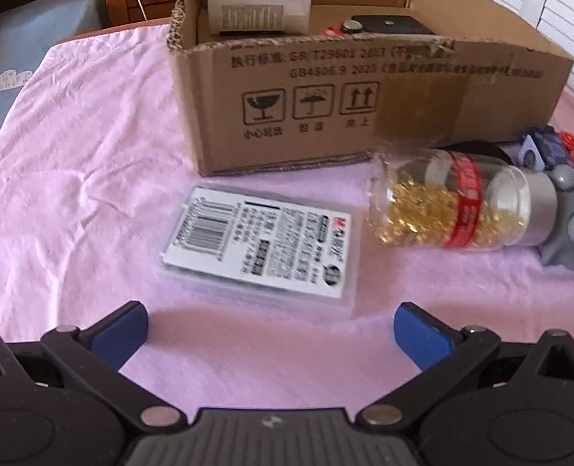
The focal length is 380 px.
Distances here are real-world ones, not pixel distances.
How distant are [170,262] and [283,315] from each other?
53 millimetres

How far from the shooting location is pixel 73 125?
226 millimetres

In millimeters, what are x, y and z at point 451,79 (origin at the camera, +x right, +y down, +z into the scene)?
(88, -80, 174)

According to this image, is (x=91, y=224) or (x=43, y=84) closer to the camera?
(x=91, y=224)

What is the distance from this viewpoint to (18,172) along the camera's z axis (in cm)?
19.5

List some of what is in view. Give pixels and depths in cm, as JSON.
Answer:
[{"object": "black slab", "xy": [387, 25], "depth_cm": 29.1}, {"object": "capsule bottle", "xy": [448, 200], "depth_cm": 14.6}, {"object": "cardboard box", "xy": [357, 99], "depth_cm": 17.5}, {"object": "labelled pack", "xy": [261, 248], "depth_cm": 16.0}, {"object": "white container", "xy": [258, 3], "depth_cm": 25.5}]

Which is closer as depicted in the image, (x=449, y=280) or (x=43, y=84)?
(x=449, y=280)

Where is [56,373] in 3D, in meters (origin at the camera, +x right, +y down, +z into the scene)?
(-0.059, 0.038, 0.080)

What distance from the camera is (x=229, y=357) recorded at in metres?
0.140

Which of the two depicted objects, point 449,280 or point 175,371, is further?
point 449,280

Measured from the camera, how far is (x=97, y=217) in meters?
0.178

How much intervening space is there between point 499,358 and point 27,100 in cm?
35.1

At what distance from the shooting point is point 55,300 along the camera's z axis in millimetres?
148

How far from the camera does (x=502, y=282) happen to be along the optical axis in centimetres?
16.3

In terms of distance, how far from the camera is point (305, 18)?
26.9 cm

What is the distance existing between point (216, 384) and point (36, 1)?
1.049 m

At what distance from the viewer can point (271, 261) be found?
15.7 cm

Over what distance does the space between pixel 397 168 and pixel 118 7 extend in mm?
817
